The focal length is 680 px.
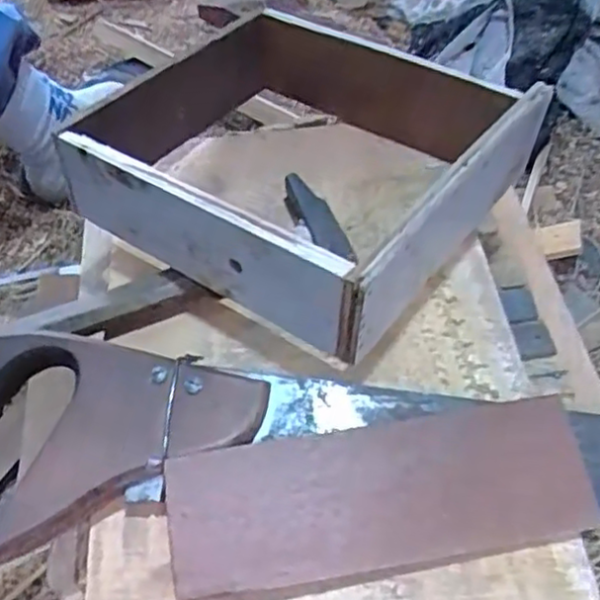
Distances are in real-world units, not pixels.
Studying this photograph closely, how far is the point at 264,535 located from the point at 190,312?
0.398ft

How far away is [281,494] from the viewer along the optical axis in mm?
259

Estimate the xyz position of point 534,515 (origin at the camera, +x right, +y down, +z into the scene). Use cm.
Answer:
(8.7, 8.0, 26.2)

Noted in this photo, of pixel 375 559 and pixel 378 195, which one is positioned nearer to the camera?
pixel 375 559

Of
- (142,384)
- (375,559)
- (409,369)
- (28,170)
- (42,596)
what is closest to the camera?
(375,559)

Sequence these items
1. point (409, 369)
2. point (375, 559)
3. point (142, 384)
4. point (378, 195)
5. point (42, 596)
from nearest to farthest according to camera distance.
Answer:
1. point (375, 559)
2. point (142, 384)
3. point (409, 369)
4. point (378, 195)
5. point (42, 596)

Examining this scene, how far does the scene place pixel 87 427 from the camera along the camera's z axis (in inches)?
10.85

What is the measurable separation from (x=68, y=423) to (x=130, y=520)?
4.7cm

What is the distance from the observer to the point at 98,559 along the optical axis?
27.0 cm

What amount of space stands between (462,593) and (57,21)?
1059 mm

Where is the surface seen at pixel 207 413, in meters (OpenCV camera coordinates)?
(-0.038, 0.046, 0.278)

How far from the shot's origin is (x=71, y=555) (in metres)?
0.299

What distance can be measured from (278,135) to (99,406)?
20.2cm

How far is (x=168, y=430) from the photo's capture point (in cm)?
27.5

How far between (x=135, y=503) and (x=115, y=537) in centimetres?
1.5

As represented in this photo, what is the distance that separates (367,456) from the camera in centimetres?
26.9

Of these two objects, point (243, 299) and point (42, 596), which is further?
point (42, 596)

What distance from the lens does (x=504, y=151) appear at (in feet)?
1.031

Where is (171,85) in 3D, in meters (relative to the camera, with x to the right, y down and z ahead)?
(-0.072, -0.120, 0.377)

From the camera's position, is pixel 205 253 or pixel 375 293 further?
pixel 205 253

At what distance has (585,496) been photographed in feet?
0.863

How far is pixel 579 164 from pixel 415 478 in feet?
2.036

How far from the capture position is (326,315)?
0.920 ft
